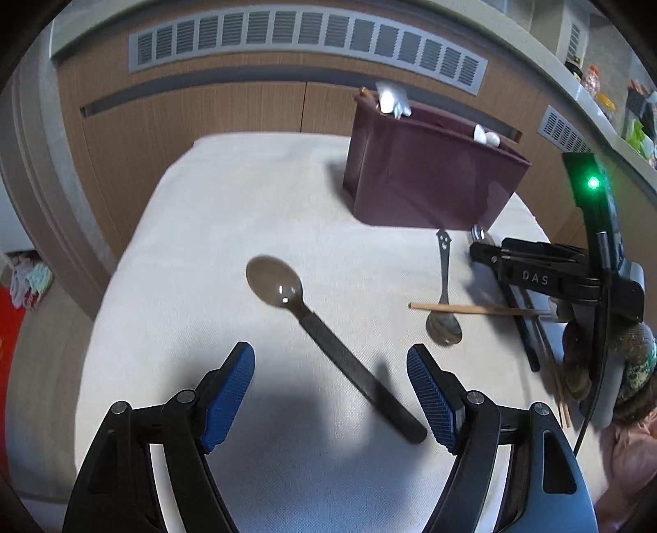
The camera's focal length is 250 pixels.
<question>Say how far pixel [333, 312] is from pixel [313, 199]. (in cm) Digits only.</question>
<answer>12.7</answer>
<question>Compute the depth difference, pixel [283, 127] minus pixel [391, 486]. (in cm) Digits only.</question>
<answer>25.2</answer>
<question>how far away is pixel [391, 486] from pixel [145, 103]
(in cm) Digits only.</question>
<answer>55.1</answer>
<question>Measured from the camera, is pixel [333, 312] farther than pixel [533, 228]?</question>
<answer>no</answer>
